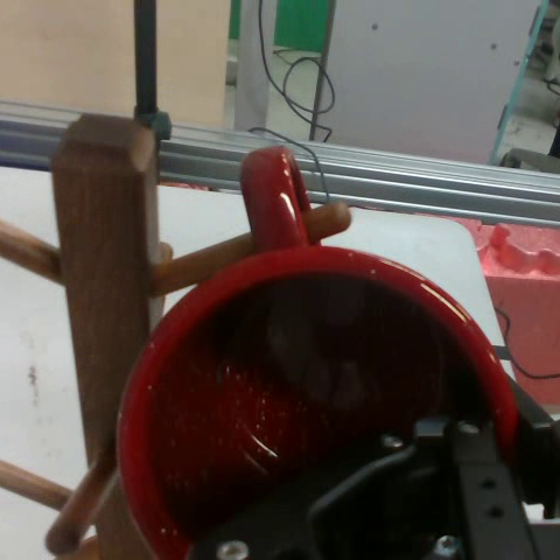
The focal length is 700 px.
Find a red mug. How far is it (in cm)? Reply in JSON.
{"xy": [309, 349], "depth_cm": 19.8}
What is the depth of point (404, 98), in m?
1.15
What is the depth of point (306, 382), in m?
0.20
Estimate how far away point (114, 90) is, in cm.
101.4
